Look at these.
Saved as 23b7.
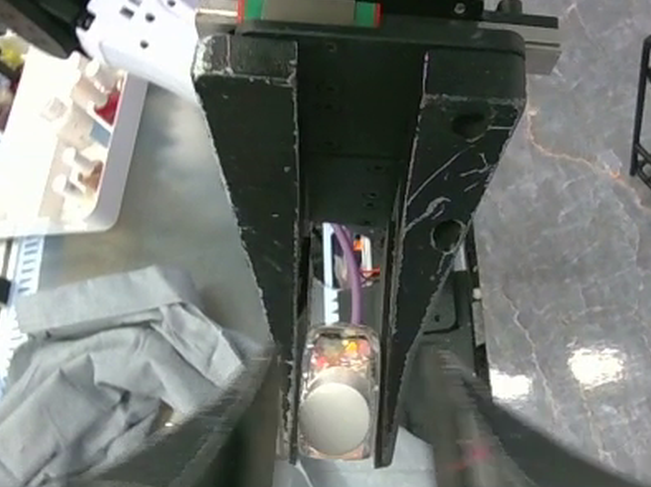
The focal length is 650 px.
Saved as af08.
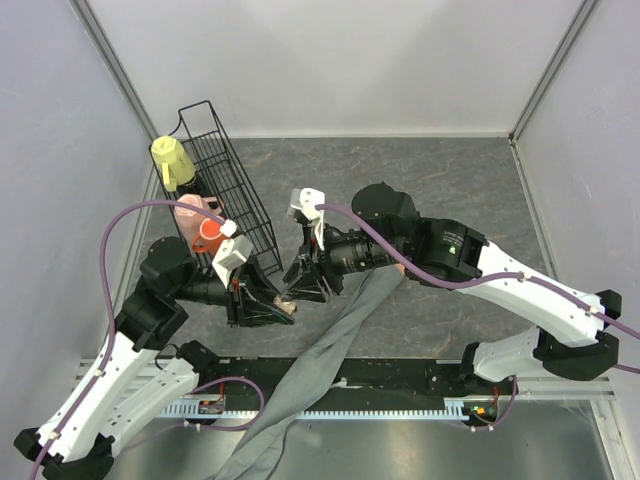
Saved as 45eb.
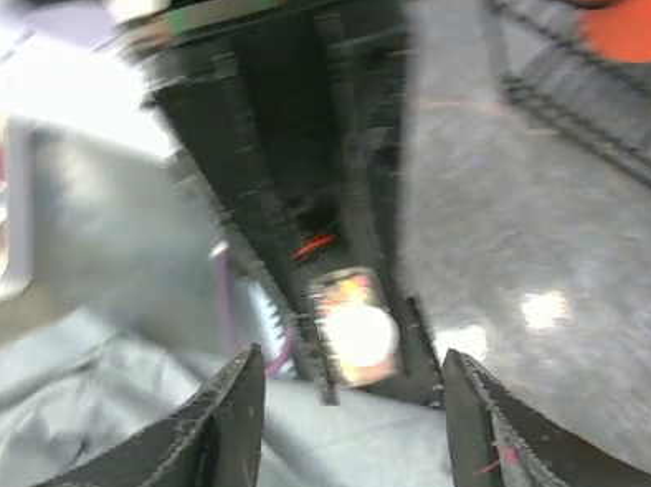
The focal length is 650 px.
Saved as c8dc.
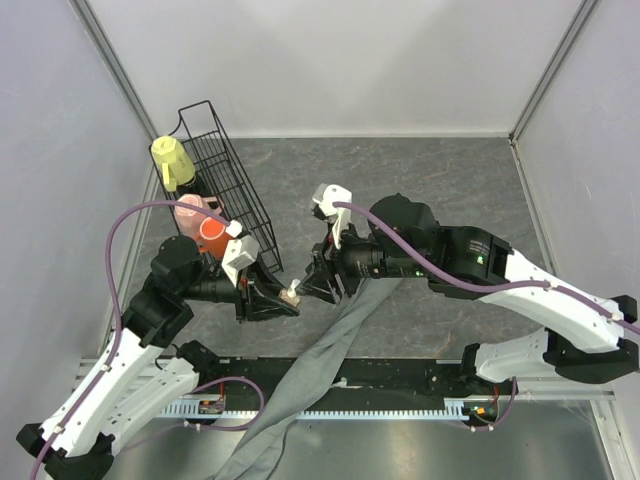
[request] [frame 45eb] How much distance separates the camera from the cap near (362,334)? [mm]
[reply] About 191 mm.
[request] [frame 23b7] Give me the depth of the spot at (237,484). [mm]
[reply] That's 87 mm.
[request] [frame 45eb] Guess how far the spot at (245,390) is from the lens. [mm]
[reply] I'd say 121 mm.
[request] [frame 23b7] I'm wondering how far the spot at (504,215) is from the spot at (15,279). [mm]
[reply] Roughly 536 mm.
